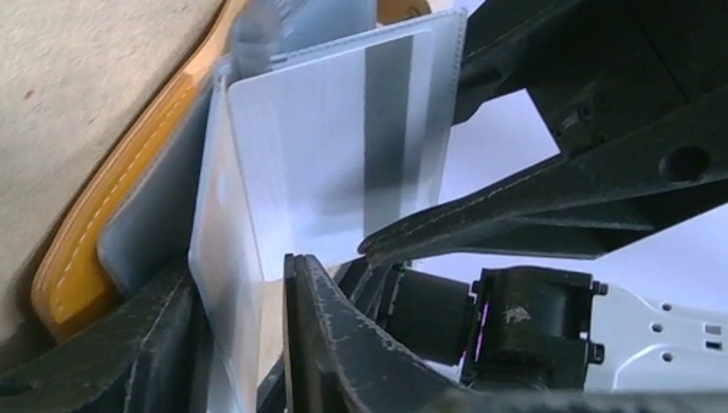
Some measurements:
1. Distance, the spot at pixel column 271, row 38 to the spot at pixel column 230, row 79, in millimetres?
It comes to 14 millimetres.
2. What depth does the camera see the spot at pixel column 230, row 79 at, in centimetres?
Roughly 14.7 centimetres.
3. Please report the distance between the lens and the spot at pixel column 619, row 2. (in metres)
That's 0.176 metres.
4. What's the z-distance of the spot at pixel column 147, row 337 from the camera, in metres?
Roughly 0.088 metres.
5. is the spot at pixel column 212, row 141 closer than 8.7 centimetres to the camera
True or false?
false
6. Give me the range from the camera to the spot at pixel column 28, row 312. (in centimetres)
Its depth is about 10.2 centimetres.
